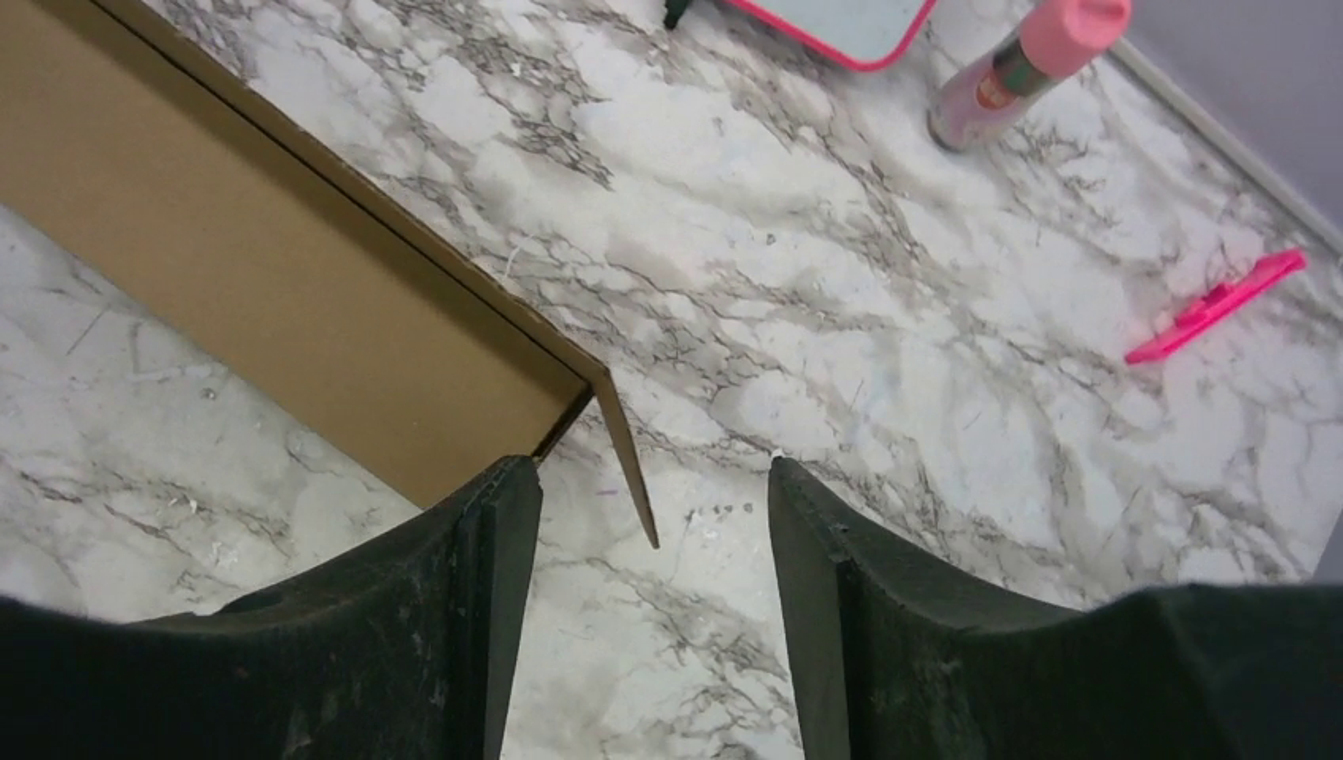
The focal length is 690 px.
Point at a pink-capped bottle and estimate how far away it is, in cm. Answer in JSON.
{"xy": [1069, 30], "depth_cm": 34.9}
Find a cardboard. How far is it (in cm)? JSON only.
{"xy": [160, 170], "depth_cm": 19.5}
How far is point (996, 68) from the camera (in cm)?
39.8
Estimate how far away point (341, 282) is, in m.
0.199
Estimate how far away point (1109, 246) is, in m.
0.486
